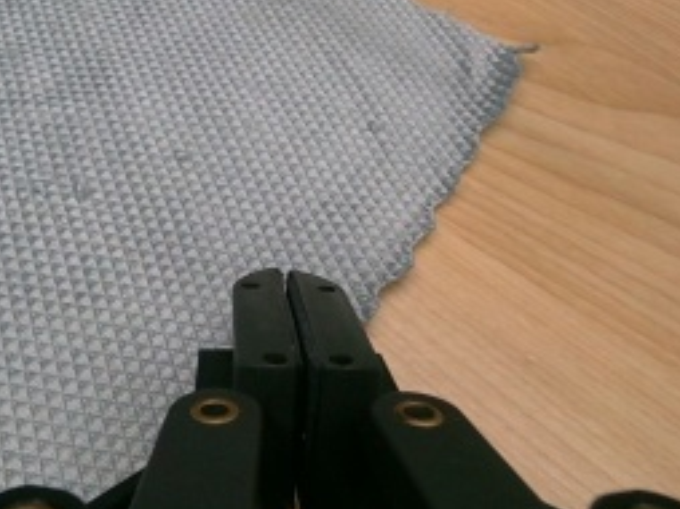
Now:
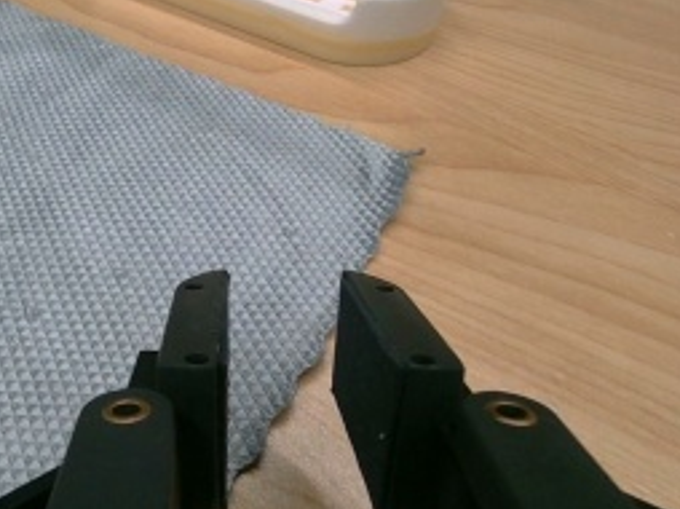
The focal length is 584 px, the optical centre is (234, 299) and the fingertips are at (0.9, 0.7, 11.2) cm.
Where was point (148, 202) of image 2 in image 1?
[216, 78]
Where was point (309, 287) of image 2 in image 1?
[395, 191]
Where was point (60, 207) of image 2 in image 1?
[115, 74]
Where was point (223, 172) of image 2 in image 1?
[302, 52]
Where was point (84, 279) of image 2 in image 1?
[141, 159]
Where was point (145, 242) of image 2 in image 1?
[212, 123]
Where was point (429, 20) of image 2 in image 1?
out of view
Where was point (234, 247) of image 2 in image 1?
[312, 138]
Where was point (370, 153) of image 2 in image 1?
[473, 45]
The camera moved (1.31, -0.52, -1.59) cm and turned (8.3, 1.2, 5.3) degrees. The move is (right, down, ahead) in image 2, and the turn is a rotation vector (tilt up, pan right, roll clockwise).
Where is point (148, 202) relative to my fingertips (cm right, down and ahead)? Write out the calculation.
Same point in image 1: (216, 78)
Lens distortion: small
Without the rotation = (216, 78) rotated by (-8.3, -1.2, -5.3) degrees = (189, 173)
Disparity in x = 189 − 148 = 41 px
Pixels from centre = 189 − 234 = -45 px
Depth = (focal length × move right − pixels from centre × move ahead) / disparity = (584 × 1.31 − (-45) × (-1.59)) / 41 = (765.04 − 71.55) / 41 = 693.49 / 41 = 16.9 cm
Right of the camera = (x − centre x) × depth / focal length = (148 − 234) × 16.9 / 584 = -2.5 cm
Down from the camera = (y − centre y) × depth / focal length = (202 − 299) × 16.9 / 584 = -2.8 cm
From the fingertips = (right, down, depth) − fingertips = (-2.5, -2.8, 16.9) − (0.9, 0.7, 11.2) = (-3.4, -3.5, 5.7) cm
Between the fingers? no
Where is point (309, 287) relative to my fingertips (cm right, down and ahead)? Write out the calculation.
Same point in image 1: (395, 191)
Lens distortion: small
Without the rotation = (395, 191) rotated by (-8.3, -1.2, -5.3) degrees = (373, 264)
Disparity in x = 373 − 309 = 64 px
Pixels from centre = 373 − 234 = 139 px
Depth = (focal length × move right − pixels from centre × move ahead) / disparity = (584 × 1.31 − 139 × (-1.59)) / 64 = (765.04 − (-221.01)) / 64 = 986.05 / 64 = 15.4 cm
Right of the camera = (x − centre x) × depth / focal length = (309 − 234) × 15.4 / 584 = 2.0 cm
Down from the camera = (y − centre y) × depth / focal length = (287 − 299) × 15.4 / 584 = -0.3 cm
From the fingertips = (right, down, depth) − fingertips = (2.0, -0.3, 15.4) − (0.9, 0.7, 11.2) = (1.1, -1.0, 4.2) cm
Between the fingers? no
